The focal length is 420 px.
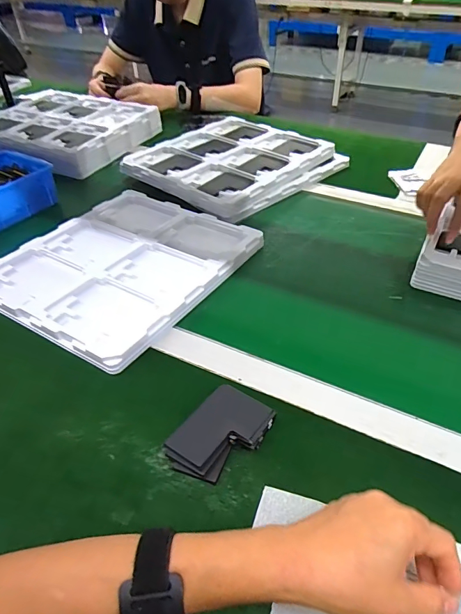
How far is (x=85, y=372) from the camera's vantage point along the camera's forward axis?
0.451 m

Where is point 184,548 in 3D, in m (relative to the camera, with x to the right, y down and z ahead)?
(-0.028, 0.147, 0.239)

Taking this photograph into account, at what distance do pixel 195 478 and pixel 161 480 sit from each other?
0.099 ft

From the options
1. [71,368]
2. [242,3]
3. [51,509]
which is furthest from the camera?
[242,3]

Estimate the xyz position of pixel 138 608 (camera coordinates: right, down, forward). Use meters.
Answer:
(-0.052, 0.168, 0.216)

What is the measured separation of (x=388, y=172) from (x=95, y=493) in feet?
2.459

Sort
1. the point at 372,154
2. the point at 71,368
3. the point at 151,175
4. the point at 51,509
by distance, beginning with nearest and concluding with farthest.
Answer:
the point at 51,509 → the point at 71,368 → the point at 151,175 → the point at 372,154

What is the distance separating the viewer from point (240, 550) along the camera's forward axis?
0.233m

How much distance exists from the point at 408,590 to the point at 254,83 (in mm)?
1112

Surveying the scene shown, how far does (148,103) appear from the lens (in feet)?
3.260

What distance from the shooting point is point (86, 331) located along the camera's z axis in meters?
0.486

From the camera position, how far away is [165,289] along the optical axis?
1.793ft

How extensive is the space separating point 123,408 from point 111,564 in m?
0.190

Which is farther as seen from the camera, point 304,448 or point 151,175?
point 151,175

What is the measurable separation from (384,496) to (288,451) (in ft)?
0.386

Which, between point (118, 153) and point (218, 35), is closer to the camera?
point (118, 153)

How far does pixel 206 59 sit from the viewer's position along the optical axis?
115.6 centimetres

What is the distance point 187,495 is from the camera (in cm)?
34.3

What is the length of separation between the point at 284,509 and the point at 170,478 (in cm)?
10.4

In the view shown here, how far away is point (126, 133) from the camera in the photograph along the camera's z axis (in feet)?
2.916

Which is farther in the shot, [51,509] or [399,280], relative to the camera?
[399,280]

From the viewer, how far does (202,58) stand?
45.72 inches

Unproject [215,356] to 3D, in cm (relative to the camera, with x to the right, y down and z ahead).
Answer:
(-1.7, 5.6, 46.2)
